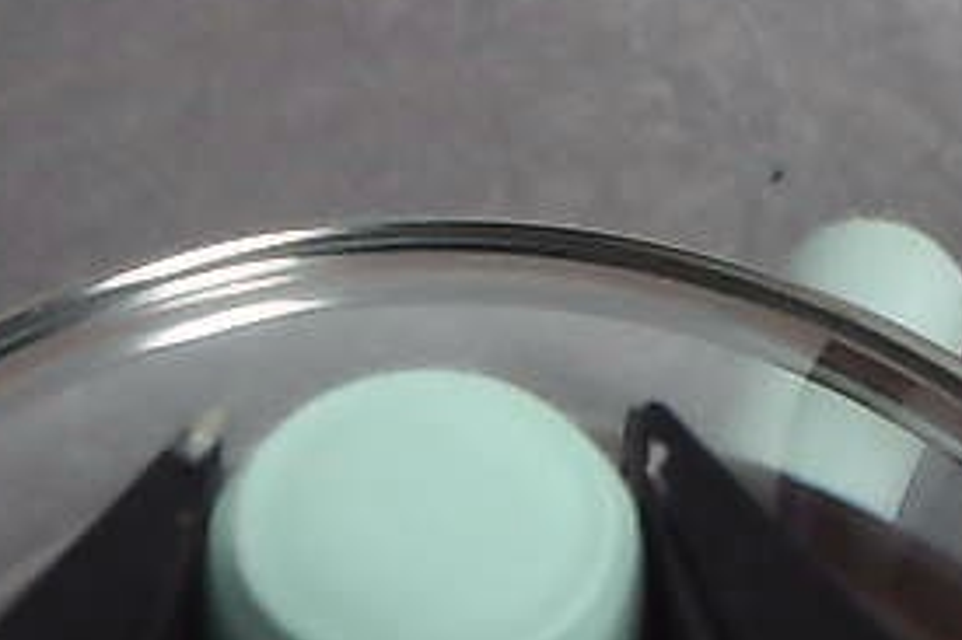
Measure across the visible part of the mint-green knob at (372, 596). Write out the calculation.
Physical size ~ 2.7 cm
Edges: (211, 596), (638, 596)
Apparent size = 638 - 211 = 427 px
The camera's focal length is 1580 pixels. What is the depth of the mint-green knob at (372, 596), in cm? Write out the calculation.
Distance from the camera = focal length * physical size / apparent size = 1580 * 2.7 / 427 = 10.0 cm
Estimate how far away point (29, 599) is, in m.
0.093
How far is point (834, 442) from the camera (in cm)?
15.8
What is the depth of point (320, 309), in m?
0.172
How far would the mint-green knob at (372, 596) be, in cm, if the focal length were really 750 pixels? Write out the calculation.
Distance from the camera = focal length * physical size / apparent size = 750 * 2.7 / 427 = 4.7 cm
